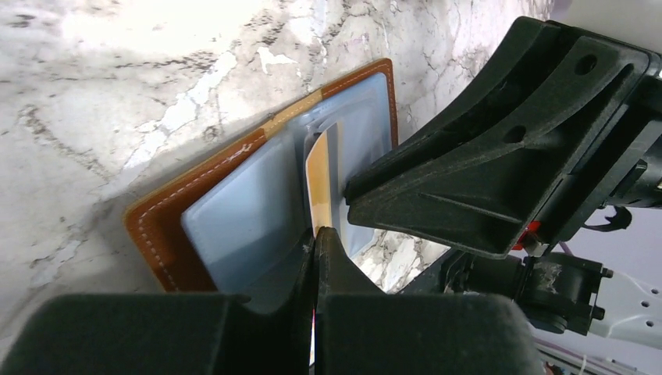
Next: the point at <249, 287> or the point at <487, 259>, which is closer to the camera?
The point at <249, 287>.

